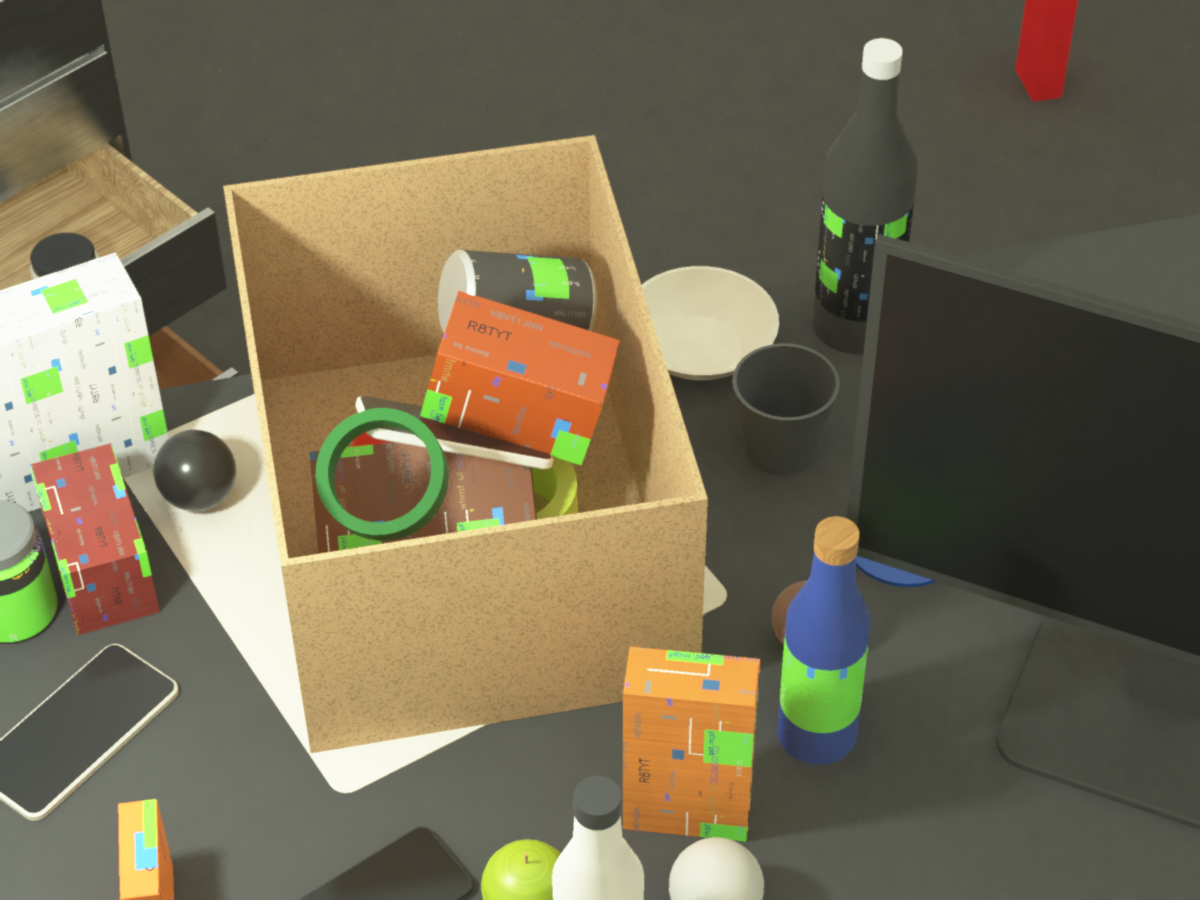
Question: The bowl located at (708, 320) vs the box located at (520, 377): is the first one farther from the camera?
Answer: yes

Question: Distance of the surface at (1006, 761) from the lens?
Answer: 6.0 ft

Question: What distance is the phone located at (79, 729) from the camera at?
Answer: 6.1 ft

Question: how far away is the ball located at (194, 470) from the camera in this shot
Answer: 6.4 ft

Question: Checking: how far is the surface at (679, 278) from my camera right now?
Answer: 7.1 ft

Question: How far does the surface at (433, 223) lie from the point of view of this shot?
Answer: 6.6 ft

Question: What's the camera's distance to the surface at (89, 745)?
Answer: 6.0 ft

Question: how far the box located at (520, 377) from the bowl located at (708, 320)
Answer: 1.2 ft

